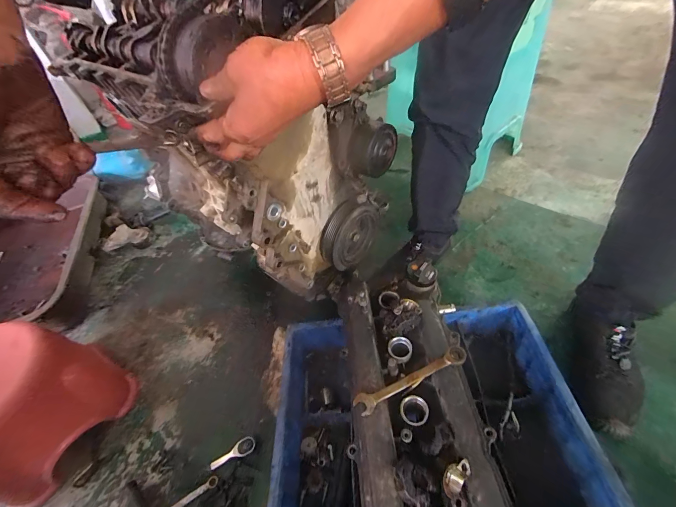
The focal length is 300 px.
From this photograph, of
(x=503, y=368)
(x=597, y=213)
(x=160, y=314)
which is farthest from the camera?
(x=597, y=213)

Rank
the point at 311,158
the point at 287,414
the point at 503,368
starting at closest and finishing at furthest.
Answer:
the point at 311,158 → the point at 287,414 → the point at 503,368

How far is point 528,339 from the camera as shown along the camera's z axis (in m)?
0.516

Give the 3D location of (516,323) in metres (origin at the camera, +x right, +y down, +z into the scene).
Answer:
(0.320, 0.126, 0.547)

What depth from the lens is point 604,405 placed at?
1.580 ft

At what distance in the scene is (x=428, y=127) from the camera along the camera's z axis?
0.463m

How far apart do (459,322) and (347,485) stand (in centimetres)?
33.1

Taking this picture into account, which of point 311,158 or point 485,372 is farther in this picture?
point 485,372

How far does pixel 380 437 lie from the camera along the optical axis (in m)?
0.365

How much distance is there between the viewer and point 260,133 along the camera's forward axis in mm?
252

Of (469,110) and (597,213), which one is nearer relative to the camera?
(469,110)

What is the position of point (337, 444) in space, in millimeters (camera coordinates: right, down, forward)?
(-2, 320, 510)

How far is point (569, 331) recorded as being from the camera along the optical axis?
59.2 centimetres

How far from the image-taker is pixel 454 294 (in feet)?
2.292

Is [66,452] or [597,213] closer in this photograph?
[66,452]

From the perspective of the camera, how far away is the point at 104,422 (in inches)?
22.46

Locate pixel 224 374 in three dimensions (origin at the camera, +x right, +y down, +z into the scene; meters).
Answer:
(-0.239, 0.253, 0.636)

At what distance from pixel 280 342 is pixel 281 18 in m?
0.538

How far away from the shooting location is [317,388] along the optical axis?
22.47 inches

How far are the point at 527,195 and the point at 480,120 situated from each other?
514 mm

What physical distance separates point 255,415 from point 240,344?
0.158 metres

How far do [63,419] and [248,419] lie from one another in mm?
317

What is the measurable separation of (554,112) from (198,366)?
58.94 inches
